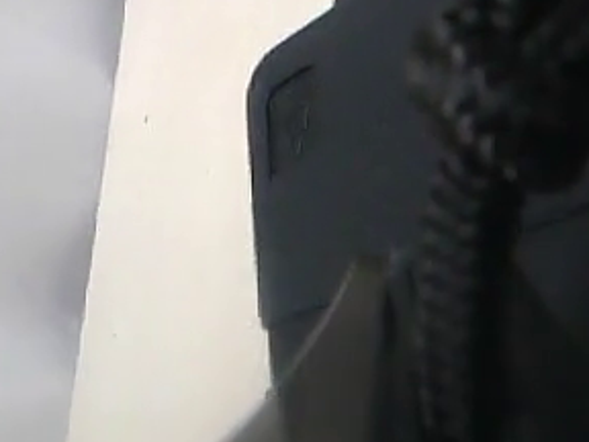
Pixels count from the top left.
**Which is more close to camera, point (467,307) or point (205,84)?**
Point (467,307)

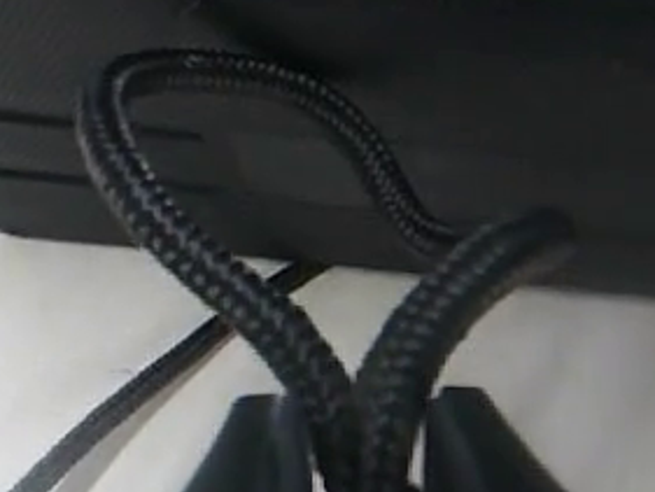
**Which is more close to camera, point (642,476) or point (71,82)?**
Point (71,82)

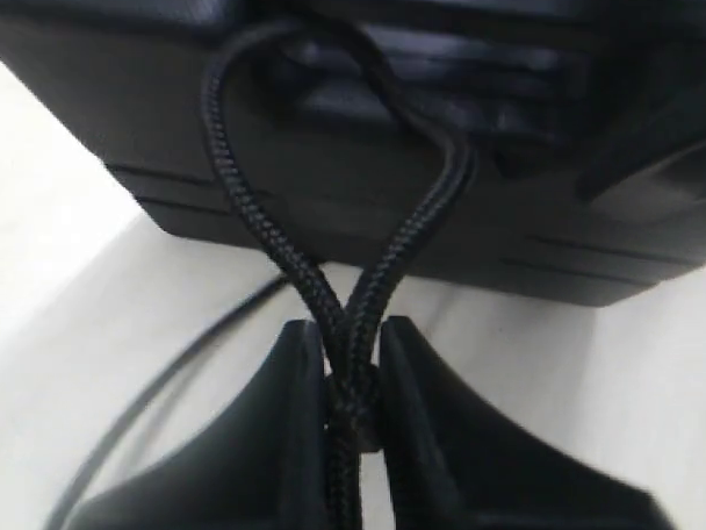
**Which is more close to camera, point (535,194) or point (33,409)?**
Point (535,194)

